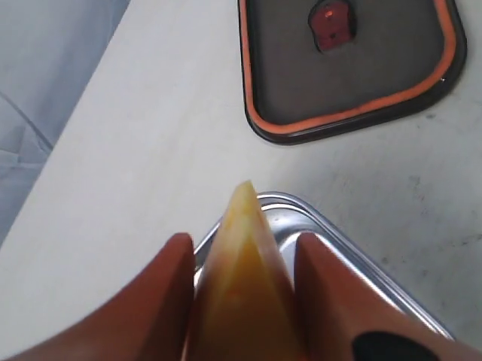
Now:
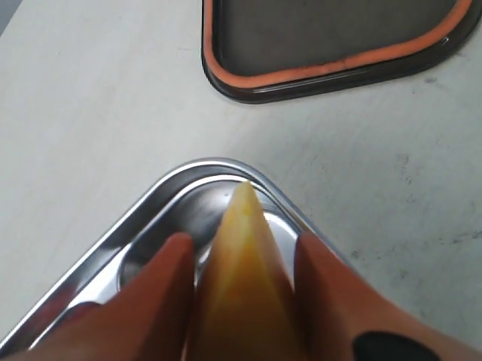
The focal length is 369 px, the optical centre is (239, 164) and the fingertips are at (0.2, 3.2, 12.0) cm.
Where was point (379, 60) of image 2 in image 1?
[386, 105]
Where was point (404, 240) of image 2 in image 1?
[423, 245]
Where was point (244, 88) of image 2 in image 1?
[280, 134]
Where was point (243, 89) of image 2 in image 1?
[280, 134]
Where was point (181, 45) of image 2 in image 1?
[227, 102]
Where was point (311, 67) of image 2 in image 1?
[332, 114]
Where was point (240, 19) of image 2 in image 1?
[273, 79]
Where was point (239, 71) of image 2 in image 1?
[276, 121]
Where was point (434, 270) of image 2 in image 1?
[449, 267]
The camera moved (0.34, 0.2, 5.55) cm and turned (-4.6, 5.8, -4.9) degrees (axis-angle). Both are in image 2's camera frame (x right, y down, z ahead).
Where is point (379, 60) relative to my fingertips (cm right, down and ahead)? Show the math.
In image 1: (386, 105)
Lens distortion: small
With the camera's turn undone = (386, 105) rotated by (4.6, -5.8, 4.9) degrees = (352, 88)
Disparity in y = 88 - 60 = 28 px
Pixels from centre = 88 - 164 = -76 px
Depth = (focal length · move down - pixels from centre · move ahead) / disparity = (369 · 0.2 - (-76) · 5.55) / 28 = (73.8 - (-421.8)) / 28 = 495.6 / 28 = 17.7 cm
Right of the camera = (x - centre x) · depth / focal length = (379 - 239) · 17.7 / 369 = 6.7 cm
Down from the camera = (y - centre y) · depth / focal length = (60 - 164) · 17.7 / 369 = -5.0 cm
Offset = (right, down, depth) - fingertips = (6.7, -5.0, 17.7) - (0.2, 3.2, 12.0) = (6.5, -8.2, 5.7) cm
Between the fingers? no
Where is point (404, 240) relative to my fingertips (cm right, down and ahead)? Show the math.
In image 1: (423, 245)
Lens distortion: small
With the camera's turn undone = (423, 245) rotated by (4.6, -5.8, 4.9) degrees = (370, 225)
Disparity in x = 370 - 404 = -34 px
Pixels from centre = 370 - 239 = 131 px
Depth = (focal length · move right - pixels from centre · move ahead) / disparity = (369 · 0.34 - 131 · 5.55) / (-34) = (125.46 - 727.05) / (-34) = -601.59 / (-34) = 17.7 cm
Right of the camera = (x - centre x) · depth / focal length = (404 - 239) · 17.7 / 369 = 7.9 cm
Down from the camera = (y - centre y) · depth / focal length = (240 - 164) · 17.7 / 369 = 3.6 cm
Offset = (right, down, depth) - fingertips = (7.9, 3.6, 17.7) - (0.2, 3.2, 12.0) = (7.7, 0.4, 5.7) cm
Between the fingers? no
